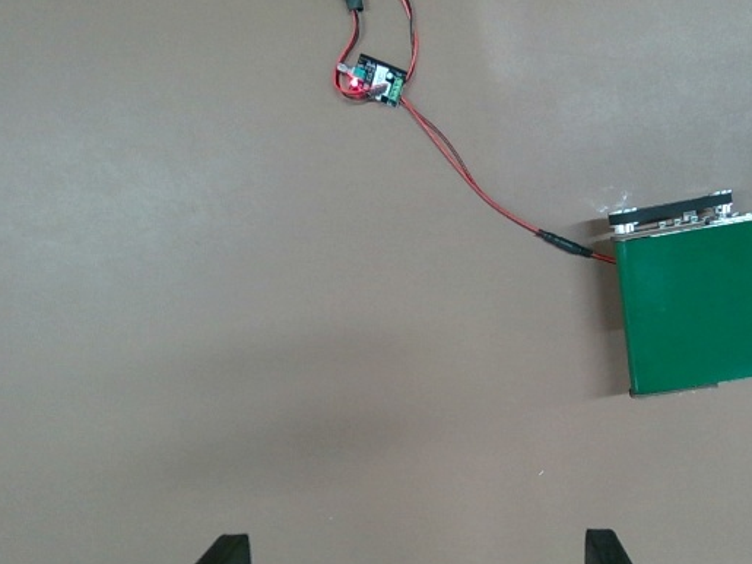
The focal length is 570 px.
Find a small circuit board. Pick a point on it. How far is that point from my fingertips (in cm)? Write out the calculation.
Where the fingertips would meet: at (421, 544), depth ≈ 16.4 cm
Small circuit board: at (386, 79), depth ≈ 54.3 cm
Forward = object depth - fingertip depth = 54.3 - 16.4 = 37.9 cm
Right of the fingertips ≈ -5.8 cm
Down from the fingertips ≈ -30.4 cm
Straight-line distance = √(forward² + right² + down²) = √(37.9² + (-5.8)² + (-30.4)²) = 48.9 cm
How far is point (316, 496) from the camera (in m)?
0.653
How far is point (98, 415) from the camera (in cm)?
63.9
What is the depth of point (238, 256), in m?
0.595
